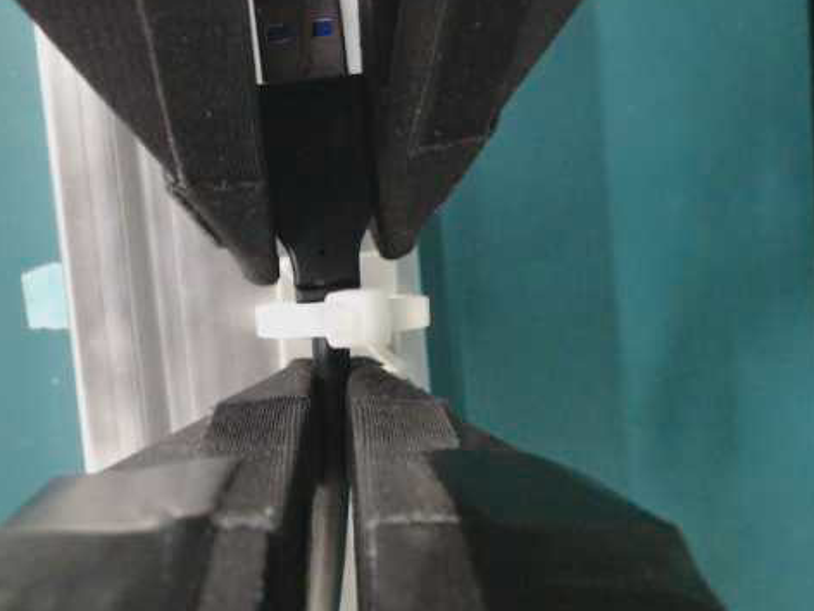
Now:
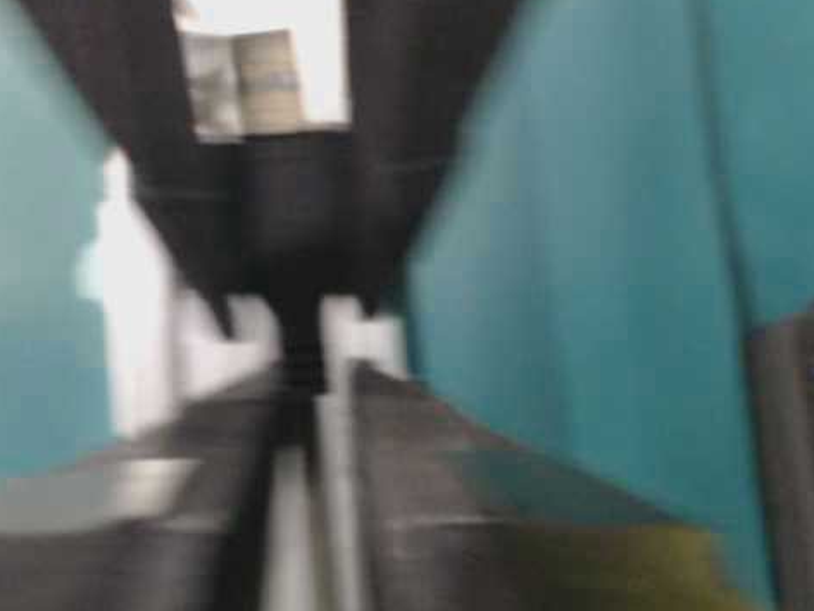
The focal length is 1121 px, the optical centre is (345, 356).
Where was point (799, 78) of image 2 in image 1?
out of view
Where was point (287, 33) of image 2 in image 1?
moved
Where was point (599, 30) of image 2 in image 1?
out of view
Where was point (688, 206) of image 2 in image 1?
out of view
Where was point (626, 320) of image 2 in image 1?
out of view
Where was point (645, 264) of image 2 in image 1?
out of view
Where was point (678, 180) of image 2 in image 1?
out of view
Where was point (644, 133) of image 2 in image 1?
out of view
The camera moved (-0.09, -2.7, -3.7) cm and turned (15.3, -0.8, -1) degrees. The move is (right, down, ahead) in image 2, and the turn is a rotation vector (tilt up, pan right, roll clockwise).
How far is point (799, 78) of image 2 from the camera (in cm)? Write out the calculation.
Match in image 1: out of view, so can't triangulate
Estimated depth ≈ 28.6 cm
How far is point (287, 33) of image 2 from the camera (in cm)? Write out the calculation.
Match in image 1: it moved, so can't triangulate
Estimated depth ≈ 14.8 cm
